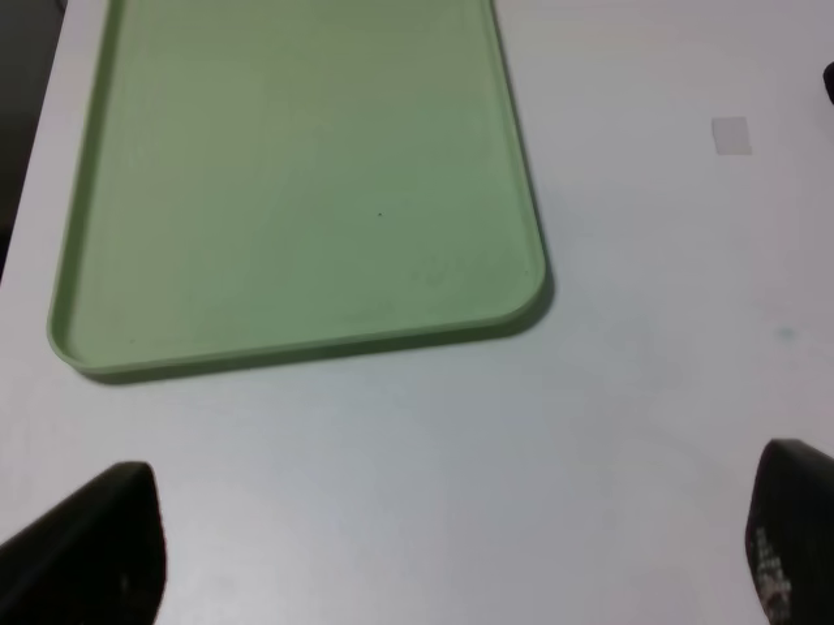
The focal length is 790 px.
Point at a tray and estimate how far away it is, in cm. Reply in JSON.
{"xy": [302, 176], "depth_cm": 45.3}
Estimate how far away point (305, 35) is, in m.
0.51
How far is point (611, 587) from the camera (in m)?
0.33
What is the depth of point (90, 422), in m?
0.39
